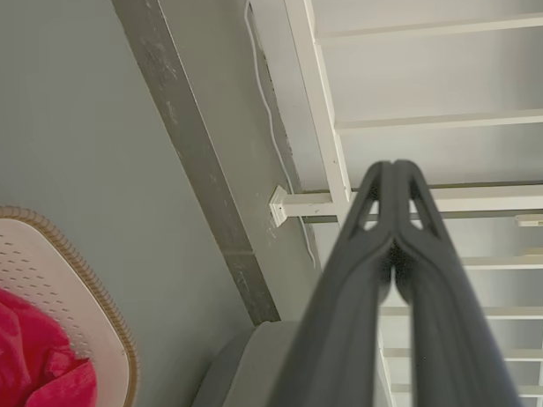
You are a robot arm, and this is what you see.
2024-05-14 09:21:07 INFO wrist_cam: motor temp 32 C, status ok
### From where this photo was taken, how far away is the basket at x=60, y=270? (in millimeters)
471 mm

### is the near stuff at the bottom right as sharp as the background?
No, it's blurrier than the background.

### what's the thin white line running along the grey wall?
It looks like a white cable.

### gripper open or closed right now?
It looks closed, with the tips together.

### Estimate the camera's range to point x=197, y=194. (in millimeters)
879 mm

### Could you check if point x=435, y=85 is closer to the camera than 500 mm? Reply YES or NO.
NO

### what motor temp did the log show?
32 C

